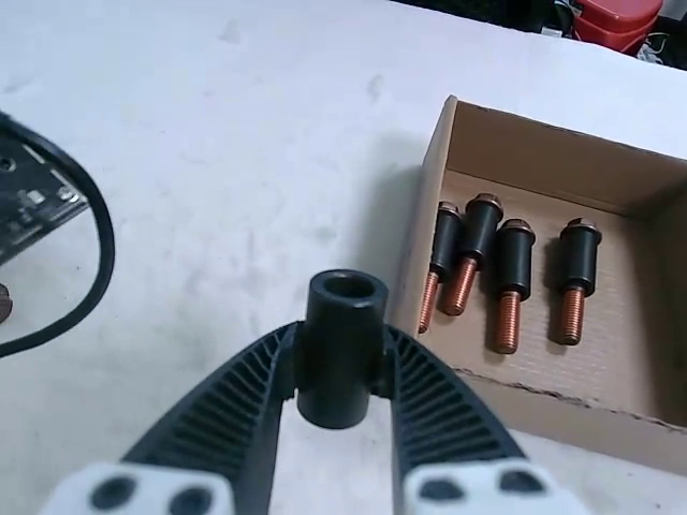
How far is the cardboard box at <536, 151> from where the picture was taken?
About 267 mm.

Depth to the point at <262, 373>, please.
About 109 mm.

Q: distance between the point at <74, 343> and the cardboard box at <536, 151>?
About 246 mm.

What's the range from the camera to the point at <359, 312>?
About 117 mm.

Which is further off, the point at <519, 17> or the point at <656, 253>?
The point at <519, 17>.

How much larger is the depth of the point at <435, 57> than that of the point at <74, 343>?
About 153 mm.

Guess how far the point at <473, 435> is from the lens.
About 90 mm.

